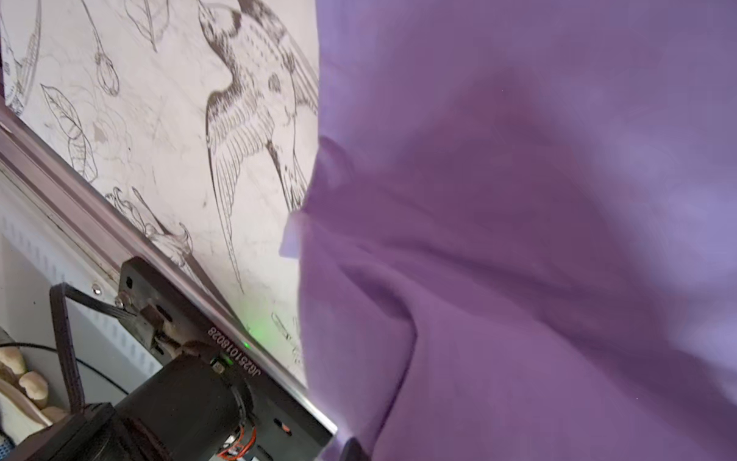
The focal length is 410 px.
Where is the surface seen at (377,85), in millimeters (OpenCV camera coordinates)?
(4, -54, 164)

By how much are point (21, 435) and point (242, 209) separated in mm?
450

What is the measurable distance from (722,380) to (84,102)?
13.64 inches

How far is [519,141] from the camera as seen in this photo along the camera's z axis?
14.7 centimetres

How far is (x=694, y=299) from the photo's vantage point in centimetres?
13.4

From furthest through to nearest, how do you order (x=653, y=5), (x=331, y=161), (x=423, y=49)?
(x=331, y=161)
(x=423, y=49)
(x=653, y=5)

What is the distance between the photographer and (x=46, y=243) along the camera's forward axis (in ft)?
1.13

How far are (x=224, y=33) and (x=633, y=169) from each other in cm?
17.8

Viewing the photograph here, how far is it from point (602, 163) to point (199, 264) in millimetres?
233

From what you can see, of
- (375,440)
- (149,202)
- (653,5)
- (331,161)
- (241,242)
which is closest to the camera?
(375,440)

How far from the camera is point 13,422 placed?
0.46 m

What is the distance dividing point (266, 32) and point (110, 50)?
111 mm

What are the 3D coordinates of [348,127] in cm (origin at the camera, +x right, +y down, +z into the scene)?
(-0.8, -4.2, 17.7)

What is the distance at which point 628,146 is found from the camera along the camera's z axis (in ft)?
0.42

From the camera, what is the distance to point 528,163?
5.82 inches

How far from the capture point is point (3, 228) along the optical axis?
37.1cm

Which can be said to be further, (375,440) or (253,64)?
(253,64)

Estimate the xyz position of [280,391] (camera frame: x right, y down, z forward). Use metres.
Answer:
(-0.058, 0.099, 0.272)

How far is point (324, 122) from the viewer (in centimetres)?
18.1

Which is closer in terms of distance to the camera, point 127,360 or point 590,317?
point 590,317

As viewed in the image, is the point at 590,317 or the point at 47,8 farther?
the point at 47,8

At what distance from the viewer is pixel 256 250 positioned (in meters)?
0.24

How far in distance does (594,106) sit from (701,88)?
2.7 centimetres
